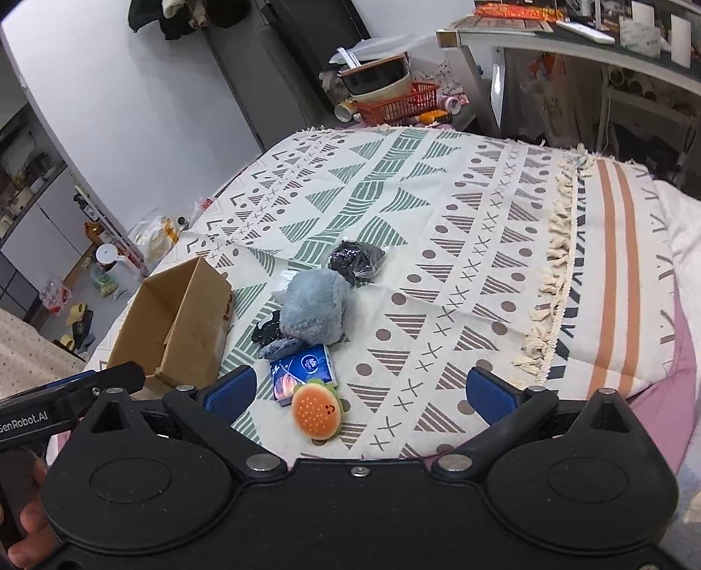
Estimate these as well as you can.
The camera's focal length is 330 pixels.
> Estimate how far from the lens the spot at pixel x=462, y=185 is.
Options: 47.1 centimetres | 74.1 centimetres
47.1 centimetres
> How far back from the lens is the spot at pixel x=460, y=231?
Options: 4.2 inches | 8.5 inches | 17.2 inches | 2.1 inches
17.2 inches
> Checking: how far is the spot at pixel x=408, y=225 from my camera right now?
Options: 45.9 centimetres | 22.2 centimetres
45.9 centimetres
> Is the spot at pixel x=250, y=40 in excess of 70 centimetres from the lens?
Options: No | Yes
Yes
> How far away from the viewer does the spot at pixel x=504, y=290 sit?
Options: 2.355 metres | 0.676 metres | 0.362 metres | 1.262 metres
0.362 metres
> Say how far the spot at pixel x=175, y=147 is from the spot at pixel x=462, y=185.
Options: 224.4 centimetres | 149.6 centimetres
149.6 centimetres
